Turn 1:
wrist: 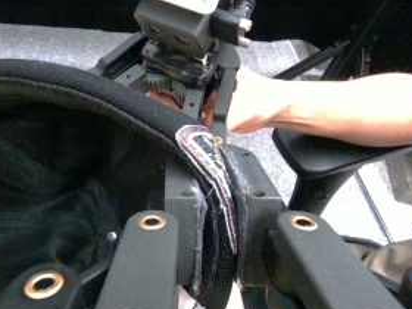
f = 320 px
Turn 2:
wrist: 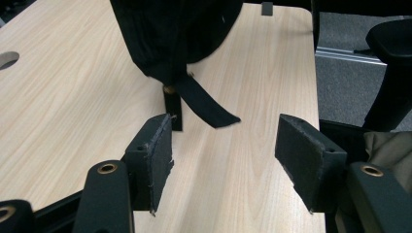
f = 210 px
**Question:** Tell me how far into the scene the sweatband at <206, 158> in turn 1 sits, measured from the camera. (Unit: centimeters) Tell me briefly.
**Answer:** The camera is 8.8 centimetres from the sweatband at <206, 158> in turn 1.

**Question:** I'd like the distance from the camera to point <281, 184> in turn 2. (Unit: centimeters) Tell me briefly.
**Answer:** Looks like 23.1 centimetres.

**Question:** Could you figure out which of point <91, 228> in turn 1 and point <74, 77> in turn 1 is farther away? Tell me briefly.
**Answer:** Point <91, 228> in turn 1 sits farther back.

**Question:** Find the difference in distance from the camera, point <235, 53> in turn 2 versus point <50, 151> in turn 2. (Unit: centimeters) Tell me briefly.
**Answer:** Looks like 8.9 centimetres.

